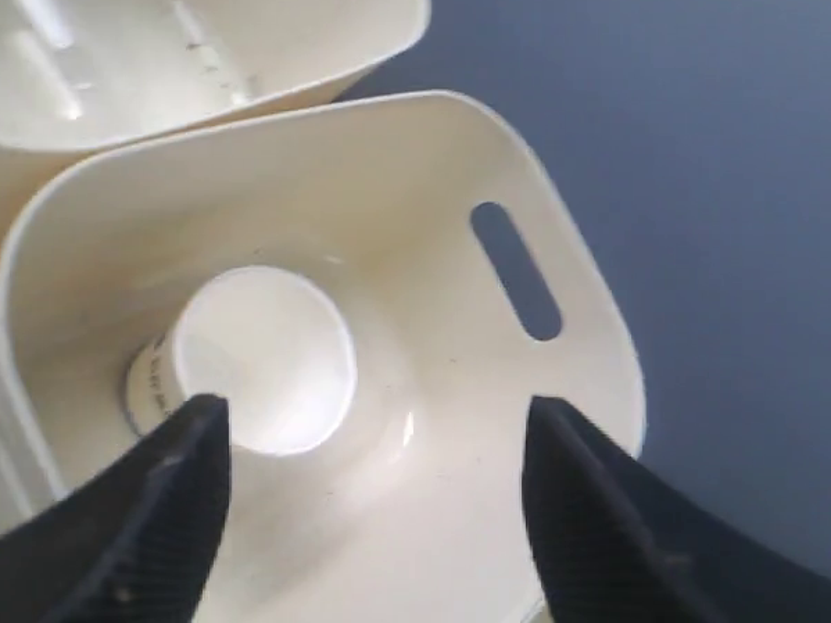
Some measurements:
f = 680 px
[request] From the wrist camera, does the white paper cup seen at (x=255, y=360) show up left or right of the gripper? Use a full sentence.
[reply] Aligning the TCP with the white paper cup seen at (x=255, y=360) requires a shift to the left.
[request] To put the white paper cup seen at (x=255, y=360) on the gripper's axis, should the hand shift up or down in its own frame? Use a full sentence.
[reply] In the gripper's own frame, pointing straight at the white paper cup seen at (x=255, y=360) requires the gripper to move down.
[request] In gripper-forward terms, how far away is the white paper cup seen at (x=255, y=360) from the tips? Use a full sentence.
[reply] The along-axis distance from the fingertips to the white paper cup seen at (x=255, y=360) works out to 12.0 cm.
